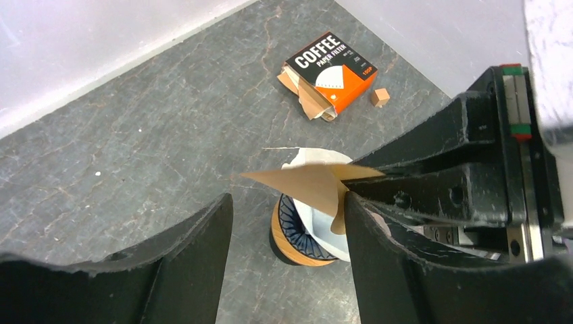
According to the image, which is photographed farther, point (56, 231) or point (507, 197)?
point (56, 231)

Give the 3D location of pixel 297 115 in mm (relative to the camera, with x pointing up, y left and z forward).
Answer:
(92, -13, 570)

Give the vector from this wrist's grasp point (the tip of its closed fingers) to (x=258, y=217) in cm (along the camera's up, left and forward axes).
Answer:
(-7.2, 5.2, 33.8)

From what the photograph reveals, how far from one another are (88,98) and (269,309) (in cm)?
48.4

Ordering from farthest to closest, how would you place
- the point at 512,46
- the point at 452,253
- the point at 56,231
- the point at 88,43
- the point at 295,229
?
the point at 512,46 > the point at 88,43 > the point at 56,231 > the point at 295,229 > the point at 452,253

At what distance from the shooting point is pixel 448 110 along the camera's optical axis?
0.118 m

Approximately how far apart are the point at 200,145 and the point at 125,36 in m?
0.248

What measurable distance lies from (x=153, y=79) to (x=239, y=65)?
16.9cm

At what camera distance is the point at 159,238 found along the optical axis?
89mm

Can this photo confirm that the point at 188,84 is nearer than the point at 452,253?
No

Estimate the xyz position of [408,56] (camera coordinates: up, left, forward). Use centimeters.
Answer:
(24.8, -27.2, 67.4)

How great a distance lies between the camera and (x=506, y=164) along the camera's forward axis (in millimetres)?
102

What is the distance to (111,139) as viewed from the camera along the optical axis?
50.2cm

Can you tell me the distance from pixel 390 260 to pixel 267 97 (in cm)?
52.7

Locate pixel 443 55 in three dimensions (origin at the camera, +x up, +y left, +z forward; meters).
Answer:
(0.238, -0.335, 0.638)

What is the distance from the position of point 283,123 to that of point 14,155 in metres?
0.448

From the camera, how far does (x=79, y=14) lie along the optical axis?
0.453 m

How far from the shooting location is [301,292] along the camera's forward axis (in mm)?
452

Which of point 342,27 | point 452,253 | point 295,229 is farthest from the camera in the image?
point 342,27

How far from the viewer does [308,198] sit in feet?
0.500

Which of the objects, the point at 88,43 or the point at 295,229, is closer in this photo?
the point at 295,229

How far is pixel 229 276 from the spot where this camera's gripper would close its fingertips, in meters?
0.349

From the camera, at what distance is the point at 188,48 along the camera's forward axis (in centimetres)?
59.5

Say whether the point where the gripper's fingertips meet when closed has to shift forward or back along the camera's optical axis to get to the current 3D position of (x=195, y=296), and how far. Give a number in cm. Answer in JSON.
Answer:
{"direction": "back", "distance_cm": 5.9}

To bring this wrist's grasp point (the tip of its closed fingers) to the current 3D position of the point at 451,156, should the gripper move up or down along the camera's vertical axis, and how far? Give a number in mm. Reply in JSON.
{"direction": "up", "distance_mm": 21}

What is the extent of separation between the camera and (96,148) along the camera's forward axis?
0.492 m

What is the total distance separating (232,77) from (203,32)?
0.131m
